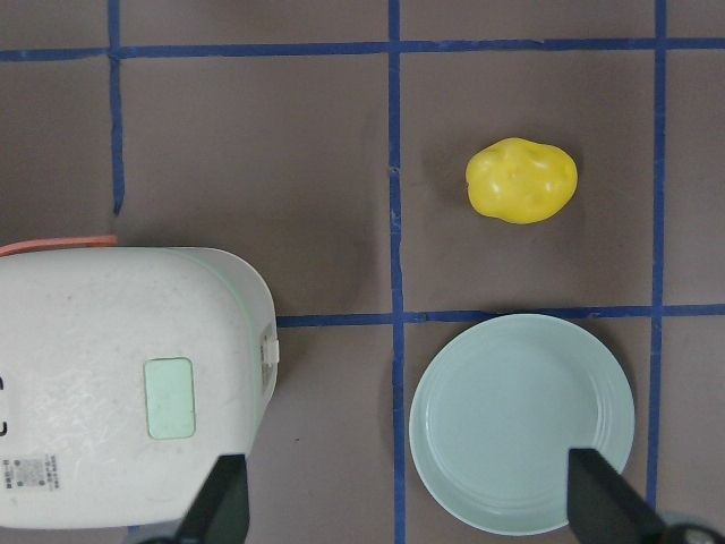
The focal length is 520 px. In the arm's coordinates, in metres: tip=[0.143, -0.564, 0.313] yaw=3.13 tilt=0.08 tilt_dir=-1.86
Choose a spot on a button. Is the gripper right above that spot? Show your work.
Button: pixel (170, 399)
Going straight down, the gripper lands at: (372, 330)
Offset right in the image ≈ -0.118 m
Offset up in the image ≈ -0.012 m
Image right, in the arm's axes = (cos(yaw), sin(yaw)) = (cos(3.13), sin(3.13)) = (-1.000, 0.012)
Image up, in the arm's axes = (-sin(yaw), cos(yaw)) = (-0.012, -1.000)
Move = offset right × image right + offset up × image up = -0.118 × (-1.000, 0.012) + (-0.012) × (-0.012, -1.000) = (0.118, 0.011) m
Goal = tip + move = (0.143, -0.564) + (0.118, 0.011) = (0.261, -0.553) m
Length of the move = √(0.118² + 0.011²) = 0.119 m
Lined up (within 0.02 m)? 0.119 ≥ 0.02, so no
